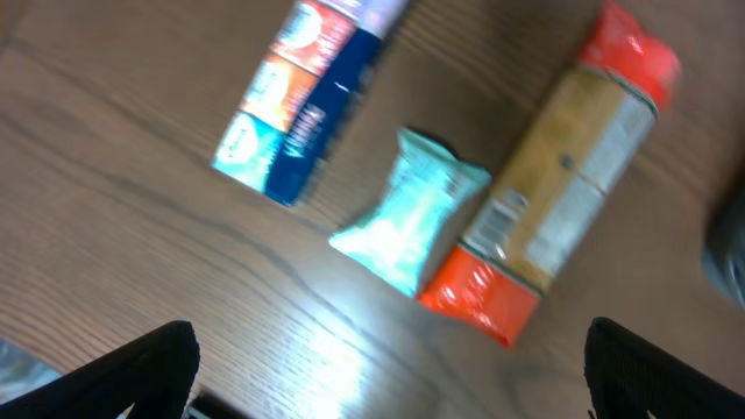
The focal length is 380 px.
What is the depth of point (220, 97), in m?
0.363
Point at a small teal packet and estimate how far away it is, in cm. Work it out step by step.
Pixel: (389, 239)
Edges: (370, 270), (448, 151)
Apparent span = √((448 - 370)² + (270 - 151)²) = 142 px
Physical span ≈ 12.3 cm
Depth = focal length · physical span / apparent span = 380 · 12.3 / 142 = 32.9 cm
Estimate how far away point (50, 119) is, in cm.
37.4
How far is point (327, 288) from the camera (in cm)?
35.7
